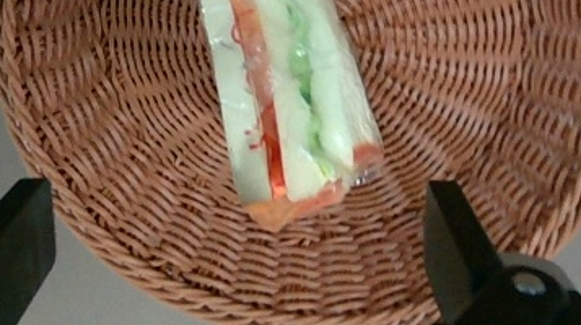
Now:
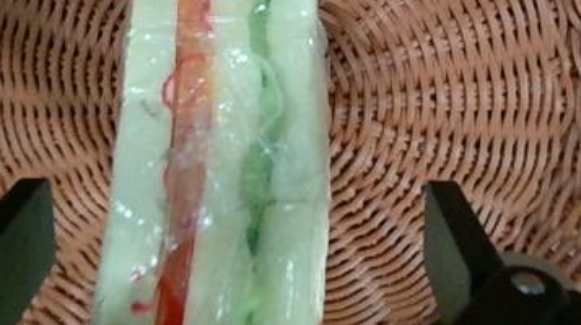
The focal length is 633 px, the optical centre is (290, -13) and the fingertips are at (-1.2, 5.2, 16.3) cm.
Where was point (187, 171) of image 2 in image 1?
[258, 70]
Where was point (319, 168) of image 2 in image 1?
[336, 47]
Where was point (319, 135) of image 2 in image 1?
[332, 30]
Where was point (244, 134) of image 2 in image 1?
[284, 41]
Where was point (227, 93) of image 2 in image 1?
[268, 22]
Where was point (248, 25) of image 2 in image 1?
out of view
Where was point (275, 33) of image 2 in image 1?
out of view
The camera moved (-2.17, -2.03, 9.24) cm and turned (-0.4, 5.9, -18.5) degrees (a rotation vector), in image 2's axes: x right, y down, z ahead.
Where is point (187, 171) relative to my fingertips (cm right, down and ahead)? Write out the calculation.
Match in image 1: (258, 70)
Lens distortion: small
Corrected for the turn = (258, 70) rotated by (0.4, -5.9, 18.5) degrees = (169, 41)
Shift in y = 41 - 171 = -130 px
Pixels from centre = 41 - (-13) = 54 px
Depth = (focal length * move down - pixels from centre * move ahead) / shift = (633 * (-2.03) - 54 * 9.24) / (-130) = (-1284.99 - 498.96) / (-130) = -1783.95 / (-130) = 13.7 cm
Right of the camera = (x - centre x) * depth / focal length = (187 - 290) * 13.7 / 633 = -2.2 cm
Down from the camera = (y - centre y) * depth / focal length = (171 - (-13)) * 13.7 / 633 = 4.0 cm
Offset = (right, down, depth) - fingertips = (-2.2, 4.0, 13.7) - (-1.2, 5.2, 16.3) = (-1.0, -1.2, -2.6) cm
Between the fingers? maybe
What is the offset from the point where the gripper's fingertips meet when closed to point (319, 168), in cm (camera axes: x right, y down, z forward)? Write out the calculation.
Match in image 1: (336, 47)
Lens distortion: small
Corrected for the turn = (336, 47) rotated by (0.4, -5.9, 18.5) degrees = (251, 44)
Shift in y = 44 - 168 = -124 px
Pixels from centre = 44 - (-13) = 57 px
Depth = (focal length * move down - pixels from centre * move ahead) / shift = (633 * (-2.03) - 57 * 9.24) / (-124) = (-1284.99 - 526.68) / (-124) = -1811.67 / (-124) = 14.6 cm
Right of the camera = (x - centre x) * depth / focal length = (319 - 290) * 14.6 / 633 = 0.7 cm
Down from the camera = (y - centre y) * depth / focal length = (168 - (-13)) * 14.6 / 633 = 4.2 cm
Offset = (right, down, depth) - fingertips = (0.7, 4.2, 14.6) - (-1.2, 5.2, 16.3) = (1.9, -1.0, -1.7) cm
Between the fingers? maybe
